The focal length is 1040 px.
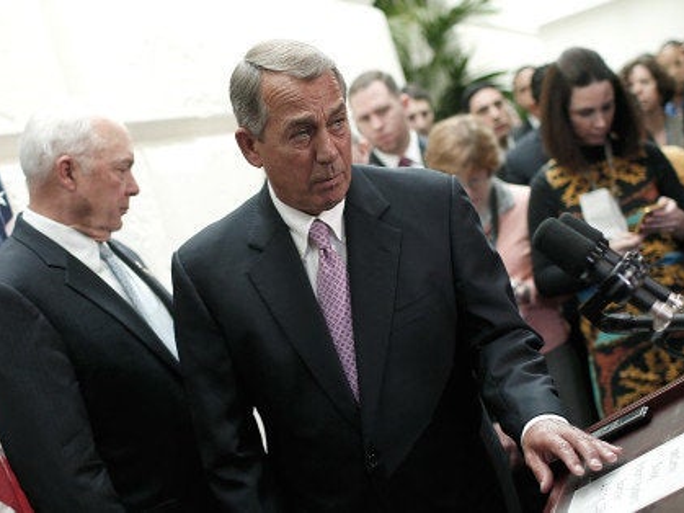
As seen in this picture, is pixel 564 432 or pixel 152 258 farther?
pixel 152 258

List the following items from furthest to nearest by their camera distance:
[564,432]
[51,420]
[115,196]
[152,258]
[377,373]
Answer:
[152,258] → [115,196] → [51,420] → [377,373] → [564,432]

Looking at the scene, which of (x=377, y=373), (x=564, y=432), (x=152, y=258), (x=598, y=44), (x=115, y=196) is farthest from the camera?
(x=598, y=44)

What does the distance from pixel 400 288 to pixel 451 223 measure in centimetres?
18

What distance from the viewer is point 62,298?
268 cm

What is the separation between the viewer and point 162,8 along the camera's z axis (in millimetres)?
5238

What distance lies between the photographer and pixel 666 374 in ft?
11.4

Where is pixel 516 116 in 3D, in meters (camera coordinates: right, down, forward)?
(1.46, -1.17, 8.69)

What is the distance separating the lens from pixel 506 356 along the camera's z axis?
6.65 ft

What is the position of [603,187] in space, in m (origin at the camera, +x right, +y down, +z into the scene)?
(0.92, -0.24, 3.66)

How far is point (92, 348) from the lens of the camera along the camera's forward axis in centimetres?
267

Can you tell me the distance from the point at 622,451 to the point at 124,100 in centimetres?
371

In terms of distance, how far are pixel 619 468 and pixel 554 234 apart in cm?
39

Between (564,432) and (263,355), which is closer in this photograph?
(564,432)

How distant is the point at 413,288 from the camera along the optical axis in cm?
214

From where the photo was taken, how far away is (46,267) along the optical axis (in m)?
2.71

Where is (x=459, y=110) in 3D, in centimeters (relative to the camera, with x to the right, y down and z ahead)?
(106, -132, 944)

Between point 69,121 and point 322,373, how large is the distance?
1228 mm

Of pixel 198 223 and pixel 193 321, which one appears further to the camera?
pixel 198 223

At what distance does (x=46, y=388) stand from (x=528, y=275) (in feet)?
6.70

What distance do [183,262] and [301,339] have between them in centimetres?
33

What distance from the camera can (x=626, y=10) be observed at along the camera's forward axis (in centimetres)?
1470

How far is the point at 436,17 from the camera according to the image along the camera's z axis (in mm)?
9958
